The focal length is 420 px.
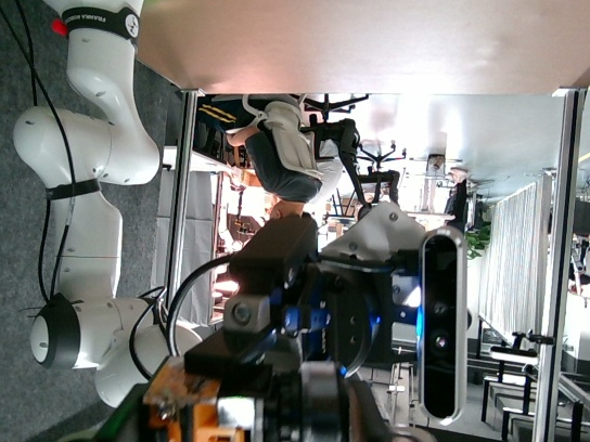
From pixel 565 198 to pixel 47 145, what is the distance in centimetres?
126.7

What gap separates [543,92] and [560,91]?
0.133ft

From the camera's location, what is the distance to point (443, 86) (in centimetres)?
126.7

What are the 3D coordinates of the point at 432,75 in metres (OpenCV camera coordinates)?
(0.379, -0.403, 1.191)

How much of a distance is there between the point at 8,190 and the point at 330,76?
887mm

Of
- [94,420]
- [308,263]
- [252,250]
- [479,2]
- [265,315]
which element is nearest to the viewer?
[265,315]

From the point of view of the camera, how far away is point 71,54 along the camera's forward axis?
718mm

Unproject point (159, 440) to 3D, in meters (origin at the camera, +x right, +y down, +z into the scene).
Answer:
(-0.042, 0.068, 0.125)

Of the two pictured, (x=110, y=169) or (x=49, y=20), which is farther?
(x=49, y=20)

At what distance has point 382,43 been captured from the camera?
1030 millimetres

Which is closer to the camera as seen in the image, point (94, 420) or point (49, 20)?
point (49, 20)

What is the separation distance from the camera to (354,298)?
0.269 m

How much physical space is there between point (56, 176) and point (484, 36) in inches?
36.19

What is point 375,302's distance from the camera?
274 mm

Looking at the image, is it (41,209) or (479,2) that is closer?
(479,2)

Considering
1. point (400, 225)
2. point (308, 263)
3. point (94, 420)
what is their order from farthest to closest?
point (94, 420)
point (400, 225)
point (308, 263)

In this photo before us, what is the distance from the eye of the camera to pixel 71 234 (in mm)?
646

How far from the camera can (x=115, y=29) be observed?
732mm

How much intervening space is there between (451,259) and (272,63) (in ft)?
3.472

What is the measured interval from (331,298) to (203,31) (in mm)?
951

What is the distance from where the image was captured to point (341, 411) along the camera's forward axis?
13.1cm

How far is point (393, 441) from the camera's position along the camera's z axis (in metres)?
0.109

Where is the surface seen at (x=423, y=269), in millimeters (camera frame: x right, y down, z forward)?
(76, 29, 251)
